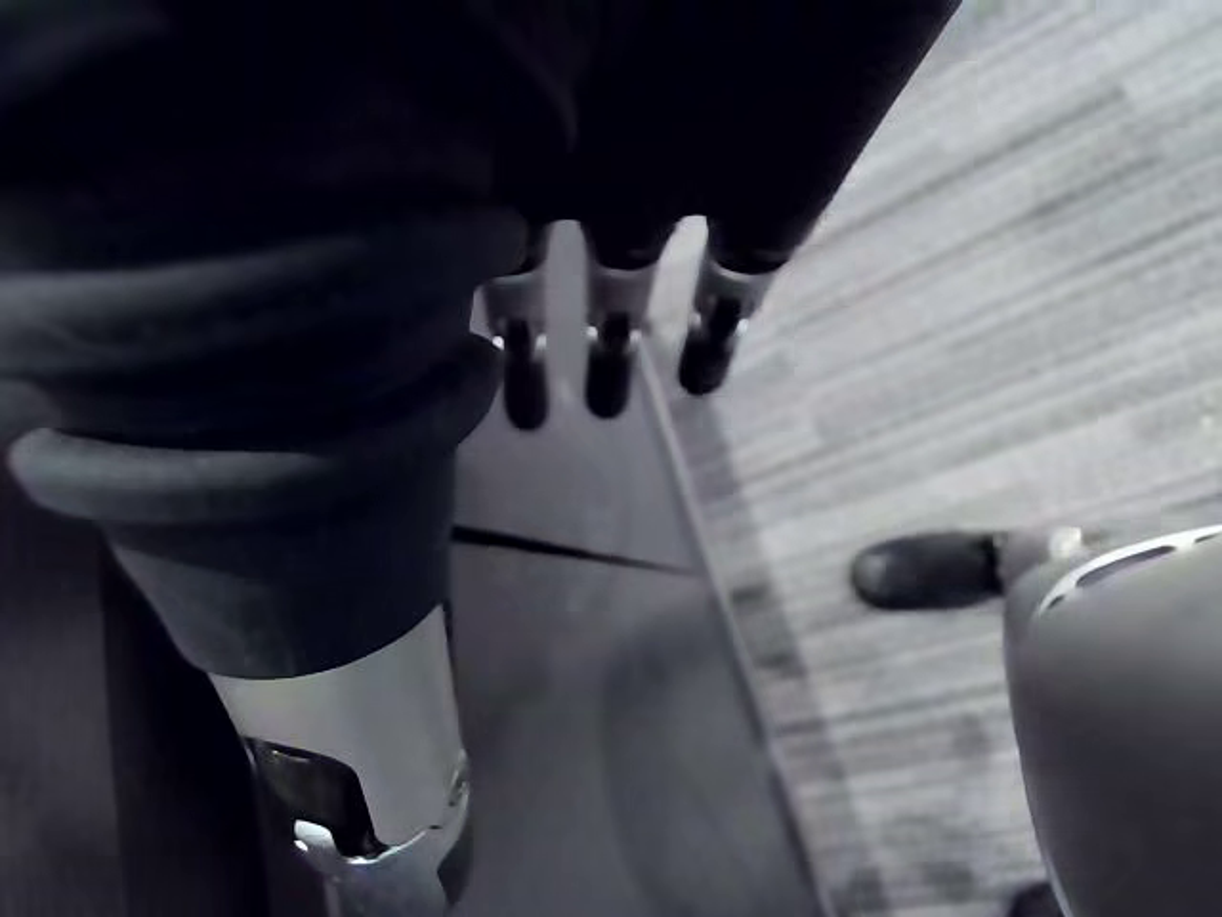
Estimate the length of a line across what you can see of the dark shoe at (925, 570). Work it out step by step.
Actual size ~ 6.4 cm
Endpoints: (923, 536), (928, 608)
Size in pixels = sqrt((928 - 923)**2 + (608 - 536)**2) = 72 px
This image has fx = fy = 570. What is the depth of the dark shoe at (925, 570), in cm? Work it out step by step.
Depth = focal length * actual size / size in pixels = 570 * 6.4 / 72 = 50.7 cm
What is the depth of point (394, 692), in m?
0.081
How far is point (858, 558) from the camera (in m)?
0.547
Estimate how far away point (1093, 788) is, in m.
0.129
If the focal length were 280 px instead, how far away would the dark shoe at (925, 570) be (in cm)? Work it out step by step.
Depth = focal length * actual size / size in pixels = 280 * 6.4 / 72 = 24.9 cm
